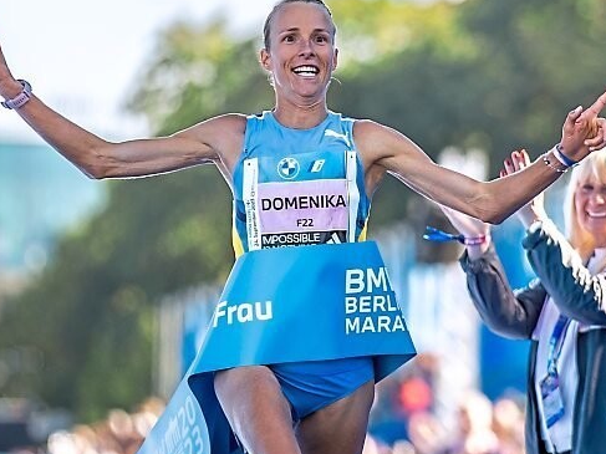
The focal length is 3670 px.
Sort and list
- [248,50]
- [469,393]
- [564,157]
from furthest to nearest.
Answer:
[248,50], [469,393], [564,157]

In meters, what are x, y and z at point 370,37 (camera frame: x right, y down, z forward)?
(1.22, -3.43, 66.48)

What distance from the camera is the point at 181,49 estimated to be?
68.3 m

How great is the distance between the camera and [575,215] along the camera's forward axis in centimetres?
1255

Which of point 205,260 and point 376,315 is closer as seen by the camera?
point 376,315

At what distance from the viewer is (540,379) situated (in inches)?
490

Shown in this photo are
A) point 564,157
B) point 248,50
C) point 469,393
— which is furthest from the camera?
point 248,50

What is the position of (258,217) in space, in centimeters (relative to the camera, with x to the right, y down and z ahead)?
(-13, -3, 1077)

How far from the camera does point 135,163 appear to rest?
10.9m

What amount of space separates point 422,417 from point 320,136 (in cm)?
1392

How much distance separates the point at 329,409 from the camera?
426 inches

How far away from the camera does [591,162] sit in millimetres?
12248

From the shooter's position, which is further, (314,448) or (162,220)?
(162,220)

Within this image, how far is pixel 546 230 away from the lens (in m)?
11.5

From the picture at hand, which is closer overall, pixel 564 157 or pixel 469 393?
pixel 564 157

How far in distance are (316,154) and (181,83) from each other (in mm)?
55668

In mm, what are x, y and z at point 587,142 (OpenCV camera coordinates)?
(815, -242, 10488)

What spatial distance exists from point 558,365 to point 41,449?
38195 millimetres

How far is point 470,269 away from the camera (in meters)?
12.6

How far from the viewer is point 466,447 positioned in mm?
20364

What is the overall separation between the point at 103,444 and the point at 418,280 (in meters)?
2.99

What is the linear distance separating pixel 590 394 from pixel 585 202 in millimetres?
792

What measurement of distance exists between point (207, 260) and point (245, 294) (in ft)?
177
